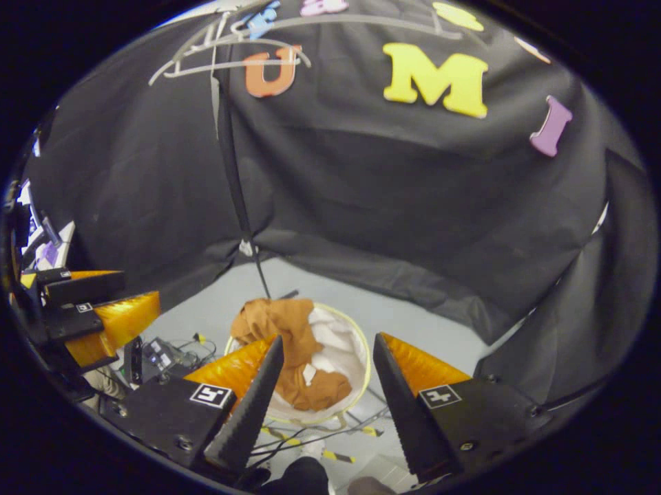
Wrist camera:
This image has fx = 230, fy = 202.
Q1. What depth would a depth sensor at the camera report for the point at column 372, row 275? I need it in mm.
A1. 1142 mm

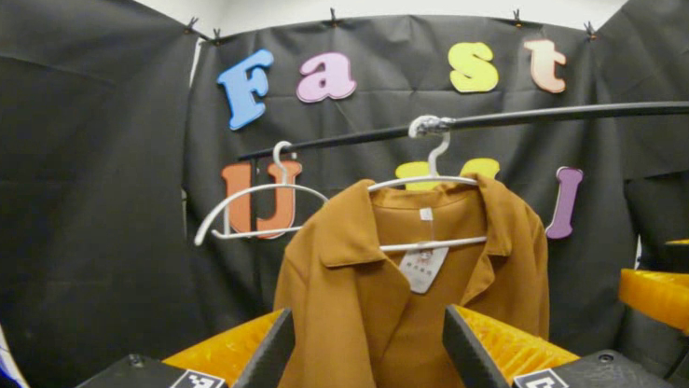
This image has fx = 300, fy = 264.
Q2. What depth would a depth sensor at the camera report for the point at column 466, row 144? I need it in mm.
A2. 903 mm

